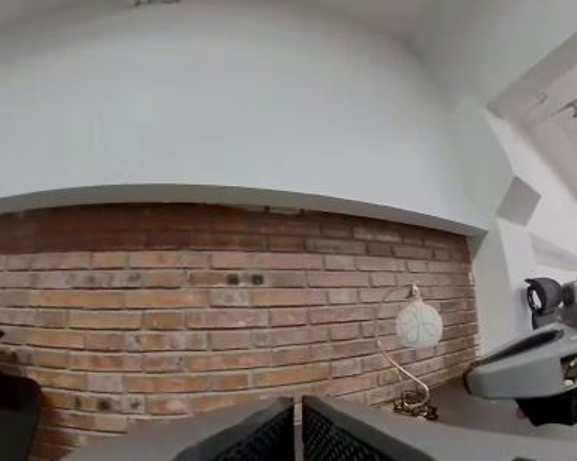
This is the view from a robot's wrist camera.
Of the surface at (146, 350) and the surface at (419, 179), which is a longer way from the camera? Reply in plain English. That would be the surface at (419, 179).
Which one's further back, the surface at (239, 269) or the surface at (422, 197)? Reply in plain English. It's the surface at (422, 197).
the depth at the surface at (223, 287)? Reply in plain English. I'd estimate 63.6 centimetres.
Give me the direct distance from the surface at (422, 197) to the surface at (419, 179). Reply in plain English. Straight line: 8.8 centimetres.
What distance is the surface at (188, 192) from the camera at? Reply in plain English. Roughly 62.4 centimetres from the viewpoint.
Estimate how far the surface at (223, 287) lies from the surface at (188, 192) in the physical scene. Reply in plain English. Straight line: 28.9 centimetres.
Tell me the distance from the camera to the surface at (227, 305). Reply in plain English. Approximately 61.7 centimetres.
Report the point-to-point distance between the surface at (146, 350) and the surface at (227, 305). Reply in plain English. About 26.5 centimetres, straight-line.
